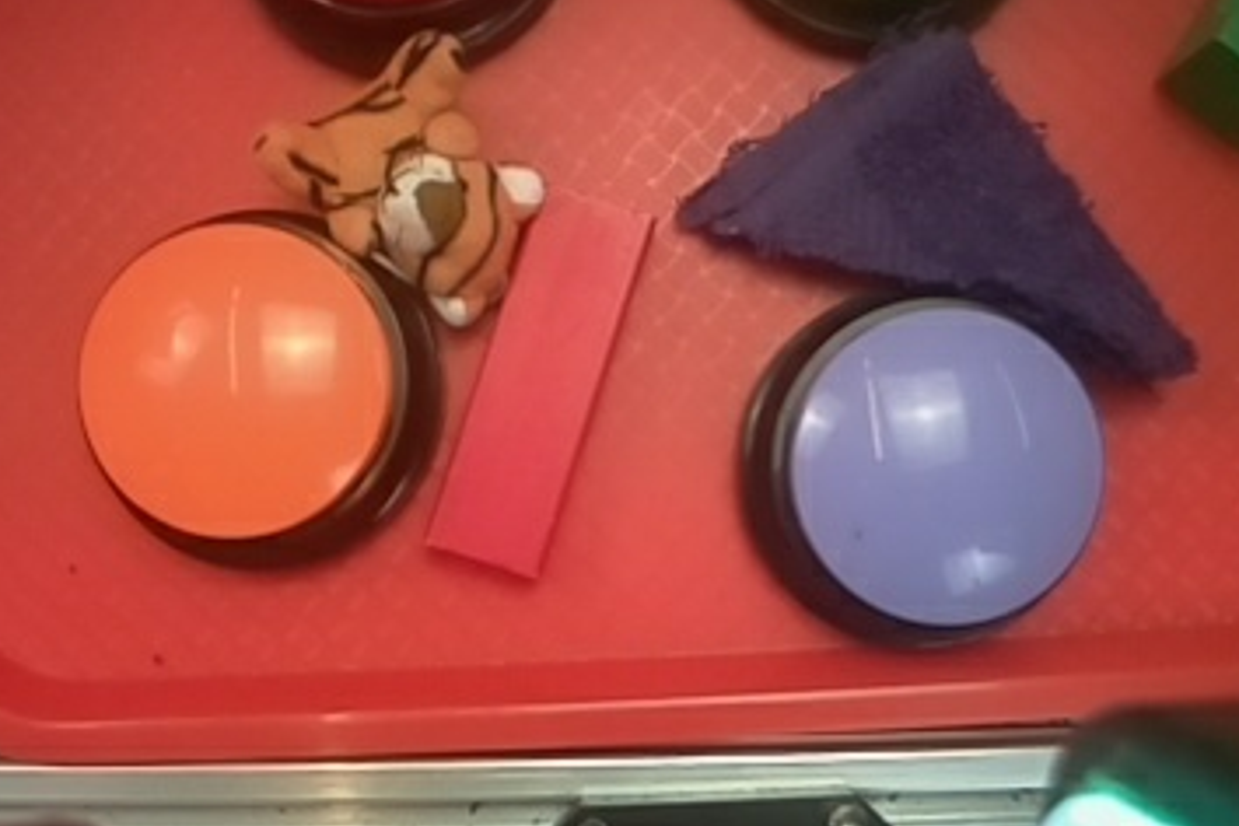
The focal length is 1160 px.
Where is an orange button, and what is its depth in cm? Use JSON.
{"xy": [239, 383], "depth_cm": 25.1}
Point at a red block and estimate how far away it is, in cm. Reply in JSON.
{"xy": [537, 390], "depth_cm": 27.0}
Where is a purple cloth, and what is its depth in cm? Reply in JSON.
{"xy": [946, 194], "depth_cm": 27.1}
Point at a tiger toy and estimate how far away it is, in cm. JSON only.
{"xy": [404, 180], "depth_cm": 25.2}
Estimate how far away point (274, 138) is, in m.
0.25
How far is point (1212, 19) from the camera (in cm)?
27.4
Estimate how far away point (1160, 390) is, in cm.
28.5
